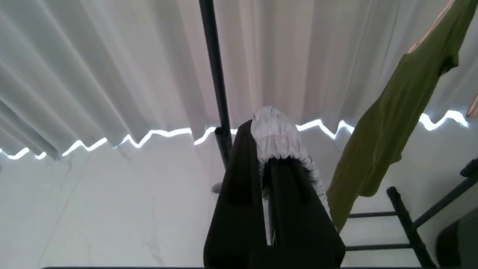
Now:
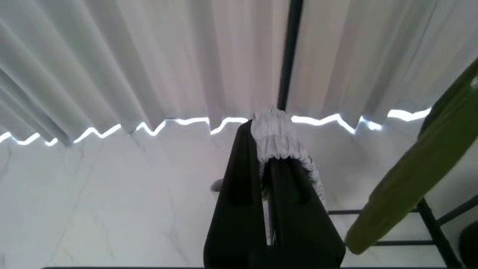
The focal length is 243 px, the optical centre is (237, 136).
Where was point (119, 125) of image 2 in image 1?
[105, 139]
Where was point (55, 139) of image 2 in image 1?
[44, 153]
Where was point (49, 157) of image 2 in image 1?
[37, 170]
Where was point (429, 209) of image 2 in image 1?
[406, 212]
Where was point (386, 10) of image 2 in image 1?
[350, 18]
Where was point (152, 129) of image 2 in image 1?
[137, 142]
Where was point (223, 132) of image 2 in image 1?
[207, 142]
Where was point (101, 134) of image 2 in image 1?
[88, 147]
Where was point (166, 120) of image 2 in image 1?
[151, 133]
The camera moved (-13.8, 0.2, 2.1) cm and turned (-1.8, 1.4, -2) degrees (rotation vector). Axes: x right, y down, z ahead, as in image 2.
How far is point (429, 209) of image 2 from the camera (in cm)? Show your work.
In image 1: (406, 212)
Lens distortion: small
Corrected for the turn = (406, 212) rotated by (1.8, -1.4, 2) degrees = (393, 208)
Disparity in x = 393 - 429 = -36 px
Pixels from centre = 393 - 237 = 156 px
Depth = (focal length × move right - pixels from centre × move ahead) / disparity = (243 × (-13.8) - 156 × 2.1) / (-36) = (-3353.4 - 327.6) / (-36) = -3681 / (-36) = 102.2 cm
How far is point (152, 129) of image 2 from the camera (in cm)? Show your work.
In image 1: (137, 142)
Lens distortion: small
Corrected for the turn = (137, 142) rotated by (1.8, -1.4, 2) degrees = (130, 131)
Disparity in x = 130 - 152 = -22 px
Pixels from centre = 130 - 237 = -107 px
Depth = (focal length × move right - pixels from centre × move ahead) / disparity = (243 × (-13.8) - (-107) × 2.1) / (-22) = (-3353.4 - (-224.7)) / (-22) = -3128.7 / (-22) = 142.2 cm
